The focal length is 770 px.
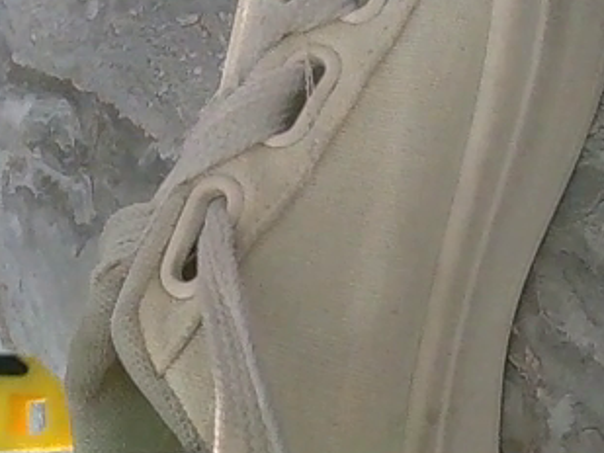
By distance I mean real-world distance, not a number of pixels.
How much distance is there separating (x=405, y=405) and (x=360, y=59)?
0.069 meters

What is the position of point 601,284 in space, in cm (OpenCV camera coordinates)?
(6.6, 1.3, 16.9)

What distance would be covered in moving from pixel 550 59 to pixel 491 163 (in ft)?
0.082

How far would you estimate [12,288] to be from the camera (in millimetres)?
382

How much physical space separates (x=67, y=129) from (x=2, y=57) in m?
0.103

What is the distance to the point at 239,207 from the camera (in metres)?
0.147

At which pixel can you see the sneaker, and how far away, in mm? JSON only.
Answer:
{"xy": [431, 120], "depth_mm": 150}

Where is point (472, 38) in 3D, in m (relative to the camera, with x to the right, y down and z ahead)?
(0.033, -0.037, 0.150)

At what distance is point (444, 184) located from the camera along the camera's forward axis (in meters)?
0.152

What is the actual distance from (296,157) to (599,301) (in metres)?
0.076

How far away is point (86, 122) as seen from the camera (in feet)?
1.142

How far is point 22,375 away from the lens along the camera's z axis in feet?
0.682

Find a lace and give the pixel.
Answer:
[231,344]

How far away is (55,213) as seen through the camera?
0.359 meters

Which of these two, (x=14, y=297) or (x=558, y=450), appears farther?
(x=14, y=297)

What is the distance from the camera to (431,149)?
0.150 metres

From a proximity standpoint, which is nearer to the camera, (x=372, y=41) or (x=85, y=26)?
(x=372, y=41)

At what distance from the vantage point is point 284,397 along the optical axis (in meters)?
0.141

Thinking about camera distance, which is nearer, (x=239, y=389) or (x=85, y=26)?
(x=239, y=389)
